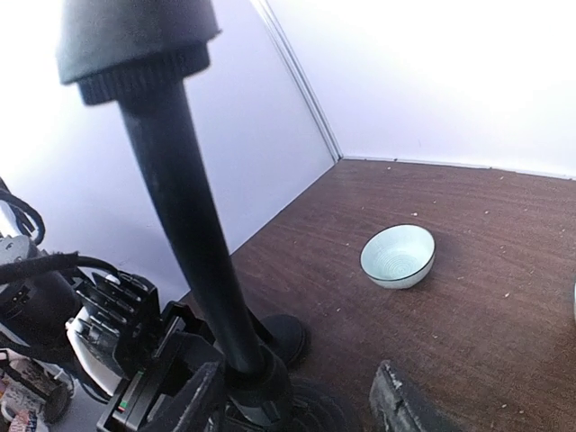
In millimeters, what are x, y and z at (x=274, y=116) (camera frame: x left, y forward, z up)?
(51, 821, 271)

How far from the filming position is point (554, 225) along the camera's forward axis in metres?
0.35

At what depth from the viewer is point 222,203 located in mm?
771

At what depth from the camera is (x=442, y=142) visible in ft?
2.06

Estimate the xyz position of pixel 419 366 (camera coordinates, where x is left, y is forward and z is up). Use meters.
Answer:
(-0.154, 0.316, -0.184)

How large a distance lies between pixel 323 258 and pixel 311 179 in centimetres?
40.2

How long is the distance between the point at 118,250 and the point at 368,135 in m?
0.70

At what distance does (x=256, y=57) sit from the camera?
29.90 inches

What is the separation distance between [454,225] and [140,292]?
1.638 ft

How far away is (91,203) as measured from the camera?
58.3 cm

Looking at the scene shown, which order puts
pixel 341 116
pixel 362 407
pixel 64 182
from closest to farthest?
pixel 362 407, pixel 64 182, pixel 341 116

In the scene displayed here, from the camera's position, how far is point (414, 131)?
2.210 ft

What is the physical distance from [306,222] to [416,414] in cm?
64.3

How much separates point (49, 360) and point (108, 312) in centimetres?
12.5

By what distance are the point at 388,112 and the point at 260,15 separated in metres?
0.46

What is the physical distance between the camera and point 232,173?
2.547ft

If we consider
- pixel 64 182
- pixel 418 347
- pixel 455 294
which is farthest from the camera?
pixel 64 182

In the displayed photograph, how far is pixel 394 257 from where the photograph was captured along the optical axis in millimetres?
455

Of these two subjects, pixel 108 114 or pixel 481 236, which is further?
pixel 108 114

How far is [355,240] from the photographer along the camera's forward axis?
0.57 m

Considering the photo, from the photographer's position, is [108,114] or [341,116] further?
[341,116]

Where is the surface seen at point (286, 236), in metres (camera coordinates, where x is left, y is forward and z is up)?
(0.013, 0.698, -0.050)

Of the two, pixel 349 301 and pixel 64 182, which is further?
pixel 64 182
